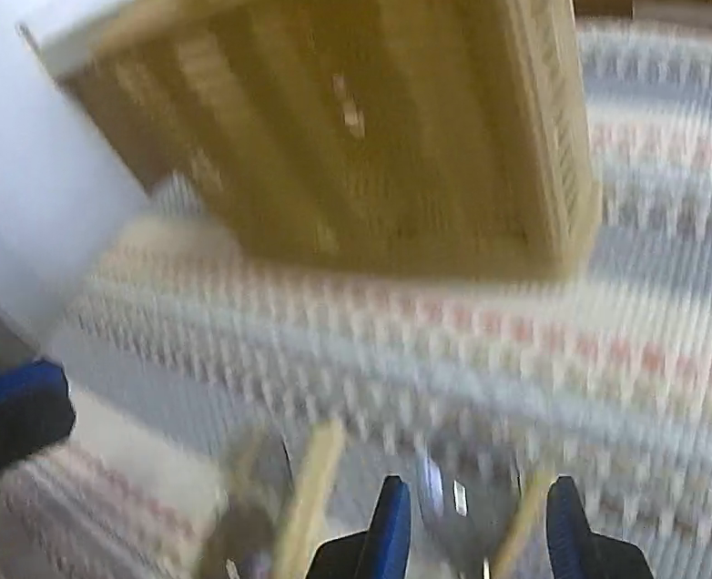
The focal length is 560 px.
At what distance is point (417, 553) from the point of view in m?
0.18

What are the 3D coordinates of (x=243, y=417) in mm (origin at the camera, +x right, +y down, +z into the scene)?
(-52, 56, 245)

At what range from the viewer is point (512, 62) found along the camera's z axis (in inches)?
5.70

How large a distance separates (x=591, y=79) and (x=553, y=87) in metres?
0.16

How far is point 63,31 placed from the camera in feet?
1.76

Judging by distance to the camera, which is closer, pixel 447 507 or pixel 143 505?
pixel 447 507

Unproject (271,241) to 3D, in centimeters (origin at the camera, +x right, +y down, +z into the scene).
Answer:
(-4.3, -2.4, 28.1)

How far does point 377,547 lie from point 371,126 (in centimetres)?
13.7

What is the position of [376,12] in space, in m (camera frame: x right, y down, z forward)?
(0.002, -0.078, 0.145)

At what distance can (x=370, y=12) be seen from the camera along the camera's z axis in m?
0.14

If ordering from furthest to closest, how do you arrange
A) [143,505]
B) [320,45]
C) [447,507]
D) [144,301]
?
[144,301]
[143,505]
[447,507]
[320,45]

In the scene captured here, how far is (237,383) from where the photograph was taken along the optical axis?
259mm

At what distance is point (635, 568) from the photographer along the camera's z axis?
75 millimetres

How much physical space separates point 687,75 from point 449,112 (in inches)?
7.89

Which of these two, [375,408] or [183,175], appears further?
[183,175]

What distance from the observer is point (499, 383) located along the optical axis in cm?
20.2

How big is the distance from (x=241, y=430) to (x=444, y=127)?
0.503 feet

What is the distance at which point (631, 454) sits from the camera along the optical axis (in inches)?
6.48

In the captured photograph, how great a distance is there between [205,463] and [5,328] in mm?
503

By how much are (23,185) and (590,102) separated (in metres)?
0.61

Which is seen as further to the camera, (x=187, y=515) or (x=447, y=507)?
(x=187, y=515)

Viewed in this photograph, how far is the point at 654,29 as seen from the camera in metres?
0.31

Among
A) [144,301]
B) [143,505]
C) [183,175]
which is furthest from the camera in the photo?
[144,301]
